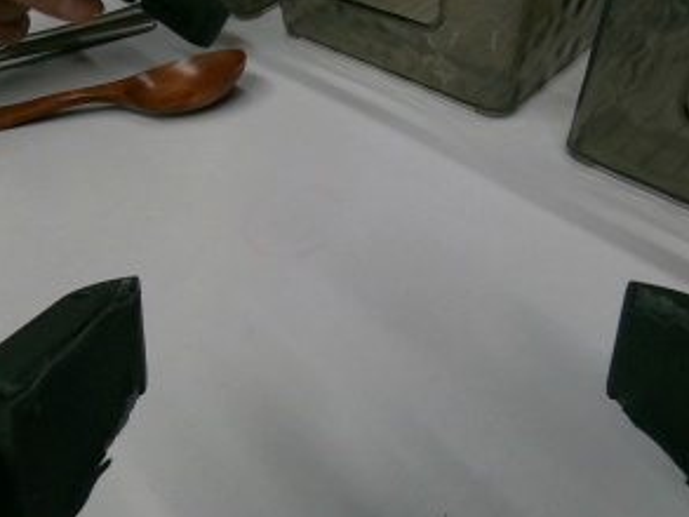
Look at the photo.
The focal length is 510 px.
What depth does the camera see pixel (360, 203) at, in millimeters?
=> 202 mm
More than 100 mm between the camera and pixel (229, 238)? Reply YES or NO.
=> YES
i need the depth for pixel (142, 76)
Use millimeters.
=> 252 mm
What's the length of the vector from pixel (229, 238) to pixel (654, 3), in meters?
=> 0.160 m
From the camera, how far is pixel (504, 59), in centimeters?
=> 20.9 cm
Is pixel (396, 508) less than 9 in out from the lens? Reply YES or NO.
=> YES
